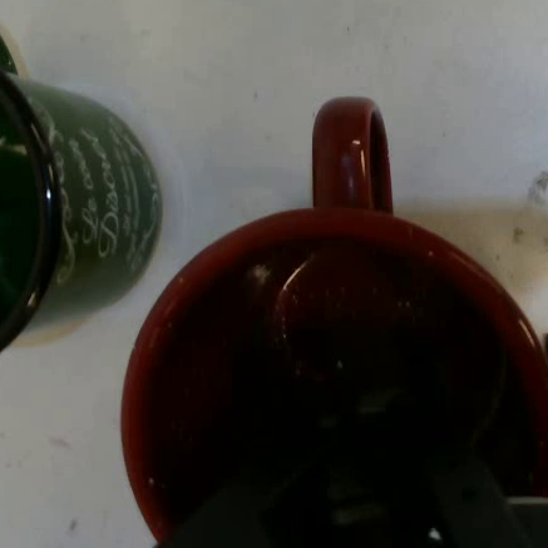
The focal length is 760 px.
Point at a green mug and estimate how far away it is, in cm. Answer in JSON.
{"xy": [55, 193], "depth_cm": 18.5}
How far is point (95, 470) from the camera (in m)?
0.270
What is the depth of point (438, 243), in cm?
15.7
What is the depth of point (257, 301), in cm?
22.4
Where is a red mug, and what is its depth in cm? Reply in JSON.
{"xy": [306, 312], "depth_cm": 23.4}
